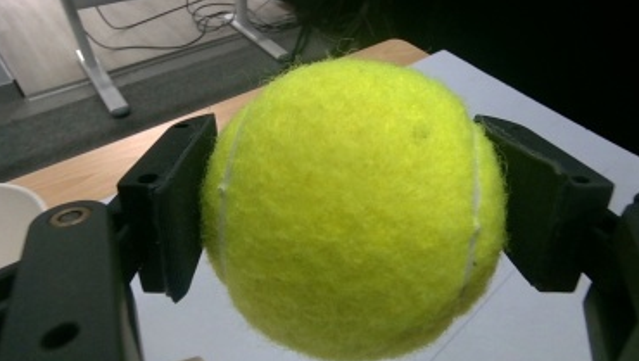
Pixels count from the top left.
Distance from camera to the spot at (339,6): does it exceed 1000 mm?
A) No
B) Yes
B
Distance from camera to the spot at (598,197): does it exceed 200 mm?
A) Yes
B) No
B
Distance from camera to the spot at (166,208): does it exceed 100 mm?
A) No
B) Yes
A
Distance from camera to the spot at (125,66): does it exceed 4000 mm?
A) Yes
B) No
B
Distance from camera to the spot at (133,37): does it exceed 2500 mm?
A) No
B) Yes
A
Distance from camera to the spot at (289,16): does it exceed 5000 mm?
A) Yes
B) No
B
